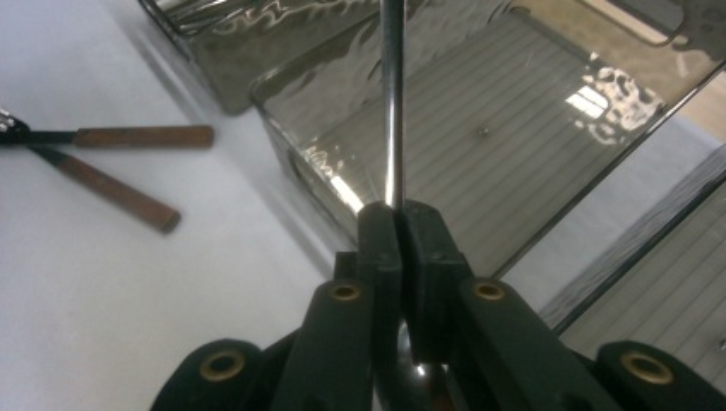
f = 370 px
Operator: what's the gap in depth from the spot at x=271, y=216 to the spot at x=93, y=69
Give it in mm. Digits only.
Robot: 57
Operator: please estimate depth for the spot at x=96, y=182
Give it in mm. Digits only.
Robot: 249
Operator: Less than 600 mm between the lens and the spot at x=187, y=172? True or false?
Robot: True
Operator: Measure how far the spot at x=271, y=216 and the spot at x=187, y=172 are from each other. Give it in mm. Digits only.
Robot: 72
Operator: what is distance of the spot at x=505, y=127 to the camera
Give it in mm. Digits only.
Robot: 272
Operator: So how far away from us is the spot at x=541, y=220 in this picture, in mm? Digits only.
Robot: 240
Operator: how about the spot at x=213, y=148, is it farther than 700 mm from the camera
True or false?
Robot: False
